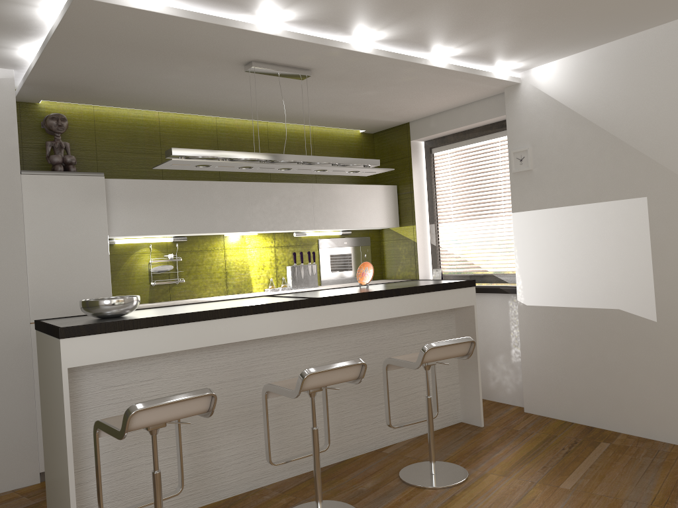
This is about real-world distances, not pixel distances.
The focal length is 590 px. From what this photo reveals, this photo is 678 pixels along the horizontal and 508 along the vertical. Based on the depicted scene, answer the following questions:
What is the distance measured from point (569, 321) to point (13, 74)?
4.30m

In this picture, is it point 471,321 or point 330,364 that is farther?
point 471,321

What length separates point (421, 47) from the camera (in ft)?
13.0

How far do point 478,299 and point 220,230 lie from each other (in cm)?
236

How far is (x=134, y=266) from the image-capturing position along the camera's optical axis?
4.78 m

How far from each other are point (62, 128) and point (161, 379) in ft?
7.17

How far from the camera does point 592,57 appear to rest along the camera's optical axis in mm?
4199

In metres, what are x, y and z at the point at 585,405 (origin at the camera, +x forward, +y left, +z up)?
(4.38, -1.84, -1.13)

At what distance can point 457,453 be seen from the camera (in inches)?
156

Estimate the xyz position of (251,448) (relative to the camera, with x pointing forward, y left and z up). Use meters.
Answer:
(3.57, 0.53, -1.19)

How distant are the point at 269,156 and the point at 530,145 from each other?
7.07 ft

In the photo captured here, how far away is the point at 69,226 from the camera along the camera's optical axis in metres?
4.07

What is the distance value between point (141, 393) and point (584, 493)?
8.15ft

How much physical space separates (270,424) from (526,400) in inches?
89.8

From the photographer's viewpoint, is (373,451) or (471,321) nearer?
(373,451)

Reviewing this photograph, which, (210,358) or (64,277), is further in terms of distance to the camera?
(64,277)

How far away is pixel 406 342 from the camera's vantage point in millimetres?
4348

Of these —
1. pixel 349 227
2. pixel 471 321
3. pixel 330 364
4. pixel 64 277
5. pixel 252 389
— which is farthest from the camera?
pixel 349 227

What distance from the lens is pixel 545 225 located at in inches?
180

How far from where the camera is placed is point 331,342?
395 cm

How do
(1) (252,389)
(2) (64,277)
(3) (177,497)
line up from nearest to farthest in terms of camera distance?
1. (3) (177,497)
2. (1) (252,389)
3. (2) (64,277)

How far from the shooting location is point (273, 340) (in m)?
3.68

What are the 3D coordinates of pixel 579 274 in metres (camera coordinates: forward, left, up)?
(4.37, -1.79, -0.15)
